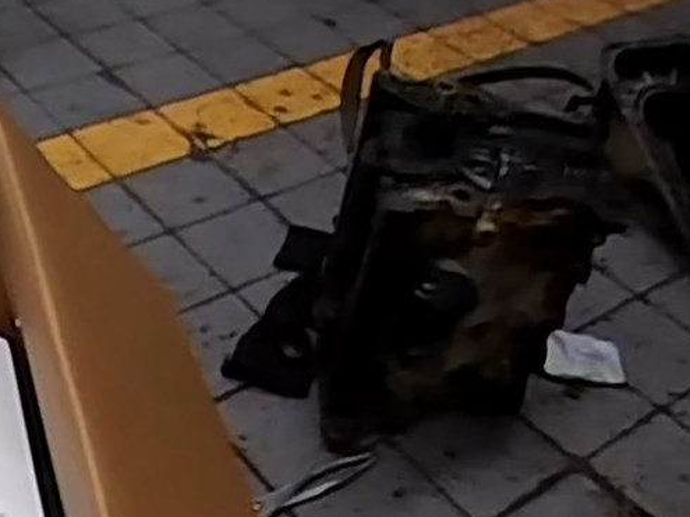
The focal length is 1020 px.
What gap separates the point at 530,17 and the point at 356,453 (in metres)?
1.248

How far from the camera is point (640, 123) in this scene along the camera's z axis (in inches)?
59.11

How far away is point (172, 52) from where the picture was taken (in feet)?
6.146

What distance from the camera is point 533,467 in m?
1.145

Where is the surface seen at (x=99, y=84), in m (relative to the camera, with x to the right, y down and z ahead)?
(-0.423, -0.300, 1.740)

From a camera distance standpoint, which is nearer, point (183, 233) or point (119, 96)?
point (183, 233)

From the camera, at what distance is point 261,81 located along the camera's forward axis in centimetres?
179.5

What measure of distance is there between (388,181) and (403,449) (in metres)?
0.340

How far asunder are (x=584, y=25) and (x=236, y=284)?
1.088m

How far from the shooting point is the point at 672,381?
4.166ft

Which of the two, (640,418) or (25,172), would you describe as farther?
(640,418)

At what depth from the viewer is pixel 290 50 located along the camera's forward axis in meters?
1.989

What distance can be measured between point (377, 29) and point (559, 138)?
1124mm

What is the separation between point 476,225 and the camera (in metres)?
0.955

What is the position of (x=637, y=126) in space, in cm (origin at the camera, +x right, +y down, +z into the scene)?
(42.6, -19.3, 150.5)

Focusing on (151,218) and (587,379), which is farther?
(151,218)

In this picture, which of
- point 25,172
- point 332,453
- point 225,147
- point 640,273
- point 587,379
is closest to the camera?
point 25,172

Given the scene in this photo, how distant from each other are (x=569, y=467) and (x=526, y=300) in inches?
8.66

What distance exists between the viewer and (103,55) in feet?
5.924

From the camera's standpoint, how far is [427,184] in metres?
0.966

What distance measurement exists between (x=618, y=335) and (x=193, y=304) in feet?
1.822

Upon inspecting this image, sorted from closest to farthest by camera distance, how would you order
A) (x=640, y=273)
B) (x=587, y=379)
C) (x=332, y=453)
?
(x=332, y=453) < (x=587, y=379) < (x=640, y=273)

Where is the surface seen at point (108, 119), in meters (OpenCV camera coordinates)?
(-0.388, -0.228, 1.651)
